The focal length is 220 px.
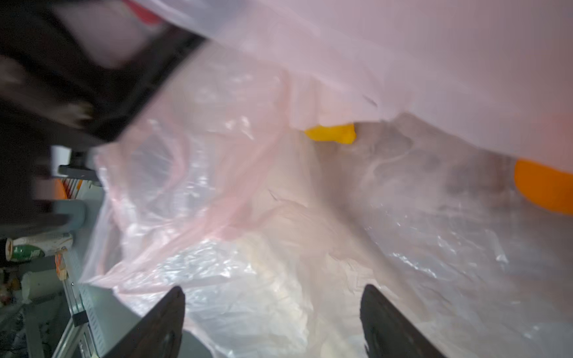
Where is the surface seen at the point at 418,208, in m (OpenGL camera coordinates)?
(0.127, -0.026, -0.224)

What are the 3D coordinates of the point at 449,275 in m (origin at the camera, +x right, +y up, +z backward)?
(0.145, -0.081, -0.210)

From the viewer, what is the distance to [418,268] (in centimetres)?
22.1

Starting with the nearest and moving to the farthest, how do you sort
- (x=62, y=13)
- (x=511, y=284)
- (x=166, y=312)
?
(x=62, y=13) < (x=166, y=312) < (x=511, y=284)

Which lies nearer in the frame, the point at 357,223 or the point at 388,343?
the point at 388,343

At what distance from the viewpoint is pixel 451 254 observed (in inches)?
8.29

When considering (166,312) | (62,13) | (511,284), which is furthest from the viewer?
(511,284)

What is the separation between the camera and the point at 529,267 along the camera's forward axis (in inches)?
7.43

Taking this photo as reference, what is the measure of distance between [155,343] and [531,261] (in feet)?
0.863

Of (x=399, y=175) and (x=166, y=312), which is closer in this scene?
(x=166, y=312)

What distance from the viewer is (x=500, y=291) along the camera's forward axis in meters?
0.195

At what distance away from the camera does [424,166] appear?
8.82 inches

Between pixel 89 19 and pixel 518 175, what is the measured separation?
0.279 metres

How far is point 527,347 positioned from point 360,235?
137mm

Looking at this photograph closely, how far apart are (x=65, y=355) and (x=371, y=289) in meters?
0.827

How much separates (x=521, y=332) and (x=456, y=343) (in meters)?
0.045

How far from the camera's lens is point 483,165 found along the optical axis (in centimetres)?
20.4

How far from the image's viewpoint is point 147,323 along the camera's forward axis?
2.68 inches

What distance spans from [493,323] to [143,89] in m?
0.287

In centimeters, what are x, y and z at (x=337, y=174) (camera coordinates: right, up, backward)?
(5.8, 0.6, -26.0)

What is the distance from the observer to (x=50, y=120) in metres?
0.065

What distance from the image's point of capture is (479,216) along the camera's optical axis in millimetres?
204
